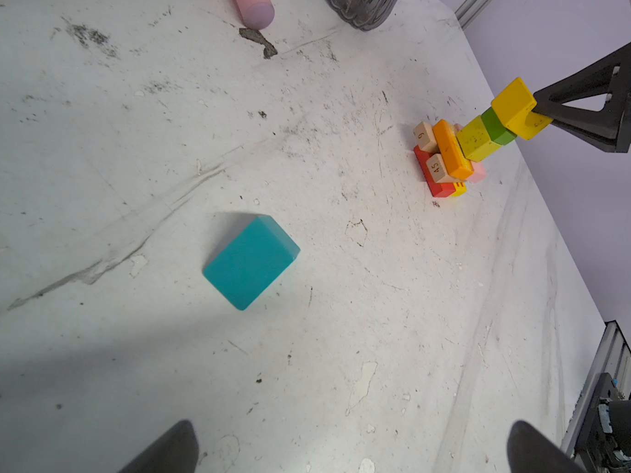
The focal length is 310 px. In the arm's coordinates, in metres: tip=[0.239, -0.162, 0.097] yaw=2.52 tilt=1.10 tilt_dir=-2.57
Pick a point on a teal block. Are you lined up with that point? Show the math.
Teal block: pixel (260, 252)
Going straight down, the gripper lands at: (251, 446)
Offset right in the image ≈ -0.019 m (measured in the arm's xy plane; from this camera angle, the point appears right of the landing spot)
Offset up in the image ≈ 0.085 m
Image right, in the arm's axes = (cos(yaw), sin(yaw)) = (cos(2.52), sin(2.52)) = (-0.813, 0.582)
Image up, in the arm's axes = (-sin(yaw), cos(yaw)) = (-0.582, -0.813)
Move = offset right × image right + offset up × image up = -0.019 × (-0.813, 0.582) + 0.085 × (-0.582, -0.813) = (-0.034, -0.080) m
Target = tip + move = (0.239, -0.162) + (-0.034, -0.080) = (0.205, -0.242) m
Distance to move = √((-0.034)² + (-0.080)²) = 0.087 m
Lined up (within 0.02 m)? 0.087 ≥ 0.02, so no
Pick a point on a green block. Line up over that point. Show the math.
Green block: pixel (503, 136)
Going straight down, the gripper lands at: (251, 446)
Offset right in the image ≈ 0.178 m
Offset up in the image ≈ 0.249 m
Image right, in the arm's axes = (cos(yaw), sin(yaw)) = (cos(2.52), sin(2.52)) = (-0.813, 0.582)
Image up, in the arm's axes = (-sin(yaw), cos(yaw)) = (-0.582, -0.813)
Move = offset right × image right + offset up × image up = 0.178 × (-0.813, 0.582) + 0.249 × (-0.582, -0.813) = (-0.290, -0.099) m
Target = tip + move = (0.239, -0.162) + (-0.290, -0.099) = (-0.051, -0.261) m
Distance to move = √((-0.290)² + (-0.099)²) = 0.306 m
Already lined up (within 0.02 m)? 0.306 ≥ 0.02, so no
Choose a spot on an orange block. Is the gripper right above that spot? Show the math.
Orange block: pixel (460, 168)
Going straight down, the gripper lands at: (251, 446)
Offset right in the image ≈ 0.163 m
Offset up in the image ≈ 0.233 m
Image right, in the arm's axes = (cos(yaw), sin(yaw)) = (cos(2.52), sin(2.52)) = (-0.813, 0.582)
Image up, in the arm's axes = (-sin(yaw), cos(yaw)) = (-0.582, -0.813)
Move = offset right × image right + offset up × image up = 0.163 × (-0.813, 0.582) + 0.233 × (-0.582, -0.813) = (-0.268, -0.095) m
Target = tip + move = (0.239, -0.162) + (-0.268, -0.095) = (-0.029, -0.257) m
Distance to move = √((-0.268)² + (-0.095)²) = 0.284 m
Lined up (within 0.02 m)? 0.284 ≥ 0.02, so no
